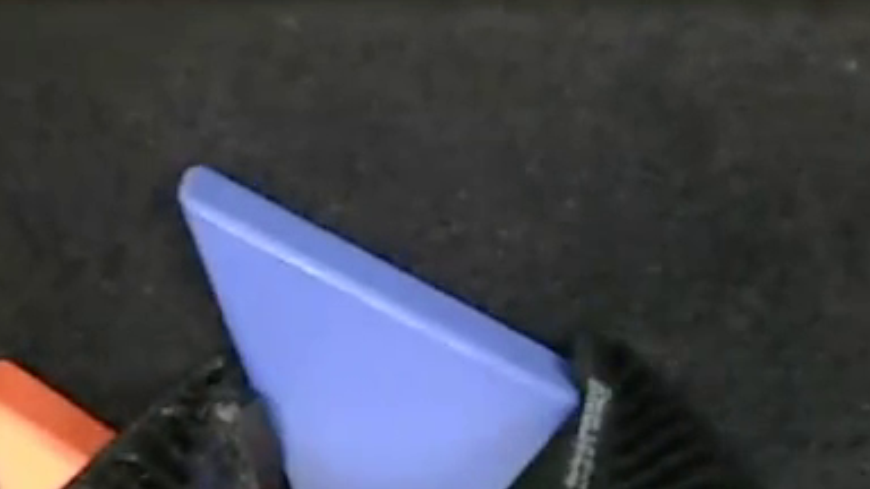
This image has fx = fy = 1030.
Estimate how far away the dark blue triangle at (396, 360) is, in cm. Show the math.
True size: about 2.8 cm
Edge pixels: (270, 410), (498, 321)
Size in pixels = sqrt((498 - 270)^2 + (410 - 321)^2) = 245 px
Depth = focal length * true size / size in pixels = 1030 * 2.8 / 245 = 11.8 cm
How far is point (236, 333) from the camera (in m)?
0.11
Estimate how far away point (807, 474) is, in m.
0.13
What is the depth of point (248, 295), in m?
0.11
